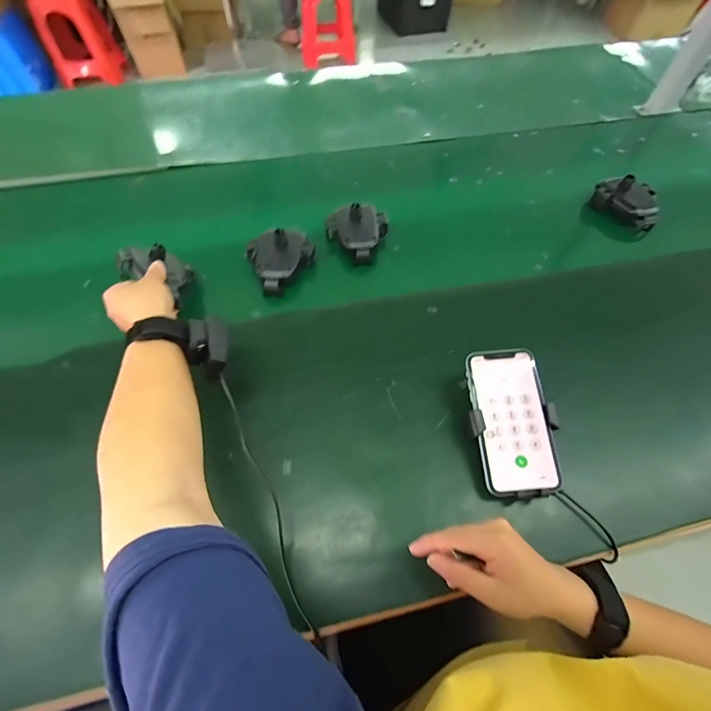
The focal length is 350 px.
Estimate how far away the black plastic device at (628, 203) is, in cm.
60.9
